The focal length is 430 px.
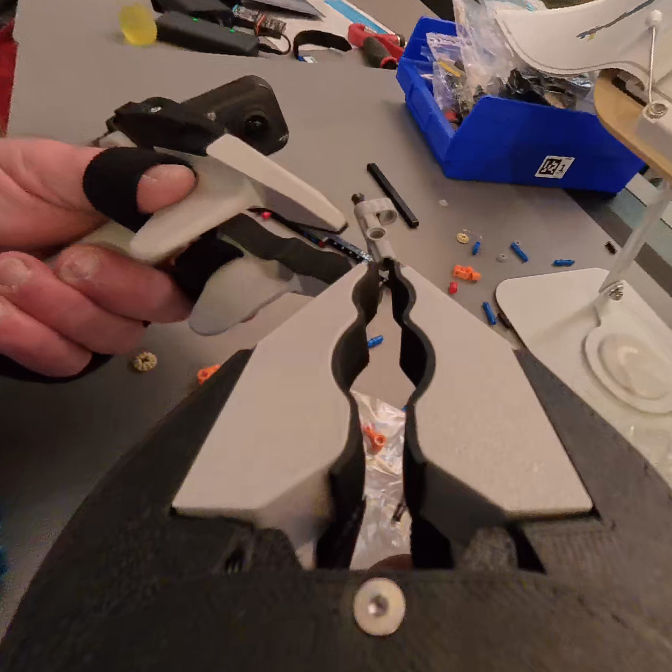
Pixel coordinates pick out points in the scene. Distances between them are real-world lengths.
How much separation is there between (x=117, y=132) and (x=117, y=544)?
0.210 m

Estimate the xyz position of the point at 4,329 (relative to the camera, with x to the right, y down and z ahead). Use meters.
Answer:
(-0.120, -0.004, 0.177)

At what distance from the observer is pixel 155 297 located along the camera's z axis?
0.648 ft

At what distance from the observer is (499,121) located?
16.18 inches

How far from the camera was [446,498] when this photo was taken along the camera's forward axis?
0.228 feet

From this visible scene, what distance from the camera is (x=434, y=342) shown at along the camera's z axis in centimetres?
9.5

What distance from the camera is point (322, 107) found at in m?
0.529

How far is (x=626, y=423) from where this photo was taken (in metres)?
0.307

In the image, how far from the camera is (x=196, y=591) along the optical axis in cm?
5.5

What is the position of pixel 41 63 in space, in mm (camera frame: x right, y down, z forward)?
(-301, -290, 477)

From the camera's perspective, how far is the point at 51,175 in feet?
0.580

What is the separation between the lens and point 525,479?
6.6 cm

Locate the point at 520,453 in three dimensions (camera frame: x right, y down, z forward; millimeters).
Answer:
(32, 19, 70)
